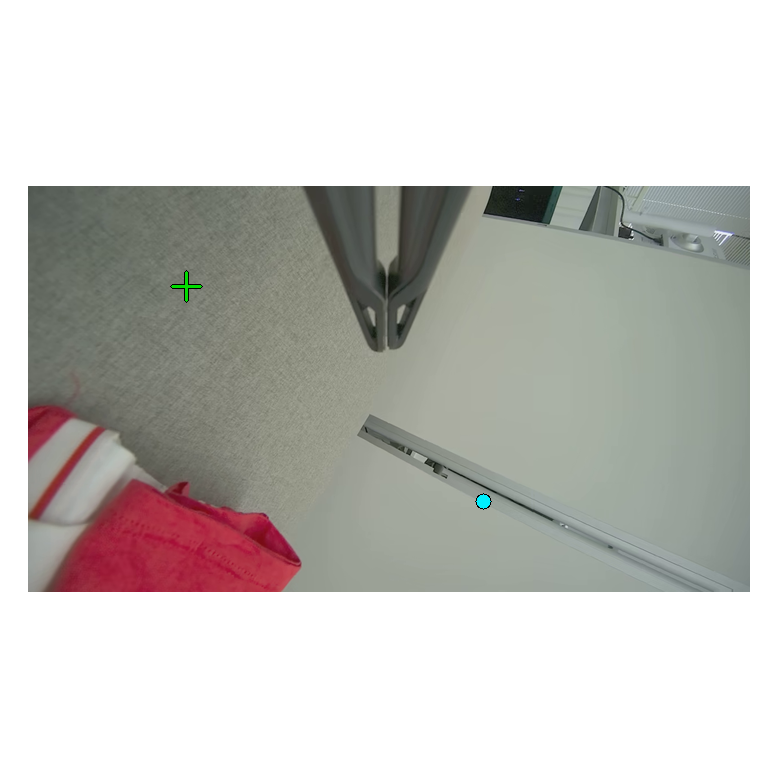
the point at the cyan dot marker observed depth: 21.3 inches
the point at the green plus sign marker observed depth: 5.3 inches
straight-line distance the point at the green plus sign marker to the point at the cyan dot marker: 22.9 inches
